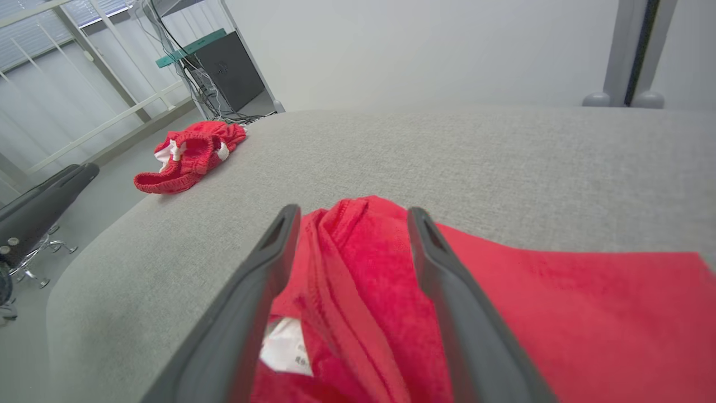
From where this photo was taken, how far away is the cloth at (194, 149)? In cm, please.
38.6
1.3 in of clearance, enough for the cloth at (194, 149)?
No
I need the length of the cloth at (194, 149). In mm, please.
160
